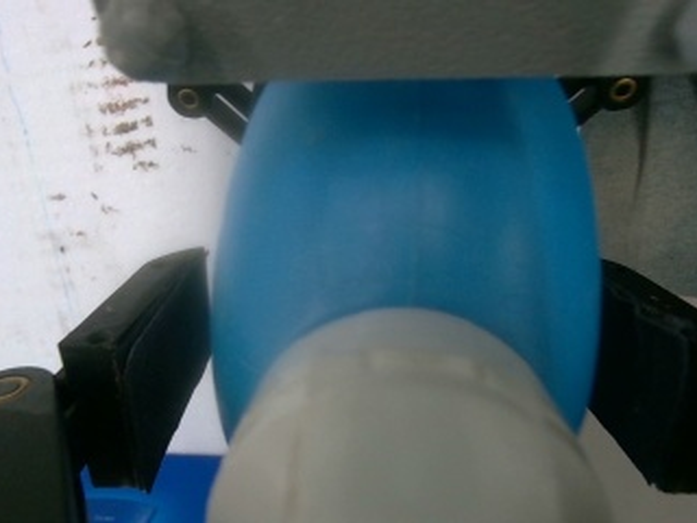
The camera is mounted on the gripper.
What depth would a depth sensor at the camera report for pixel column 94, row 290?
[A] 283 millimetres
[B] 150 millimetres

[A] 283 millimetres

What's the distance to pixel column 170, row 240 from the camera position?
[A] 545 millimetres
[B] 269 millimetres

[B] 269 millimetres

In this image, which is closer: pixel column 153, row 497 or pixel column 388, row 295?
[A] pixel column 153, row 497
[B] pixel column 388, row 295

[B] pixel column 388, row 295

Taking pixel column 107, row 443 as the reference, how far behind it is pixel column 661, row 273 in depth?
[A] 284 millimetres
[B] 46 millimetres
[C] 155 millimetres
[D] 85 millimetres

[A] 284 millimetres

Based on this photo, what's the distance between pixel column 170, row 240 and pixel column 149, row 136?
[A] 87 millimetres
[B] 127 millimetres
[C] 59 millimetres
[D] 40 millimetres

[C] 59 millimetres

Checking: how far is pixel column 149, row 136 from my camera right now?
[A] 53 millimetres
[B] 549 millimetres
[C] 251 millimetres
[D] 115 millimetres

[C] 251 millimetres

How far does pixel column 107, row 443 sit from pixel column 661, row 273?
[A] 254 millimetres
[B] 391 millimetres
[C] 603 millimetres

[B] 391 millimetres

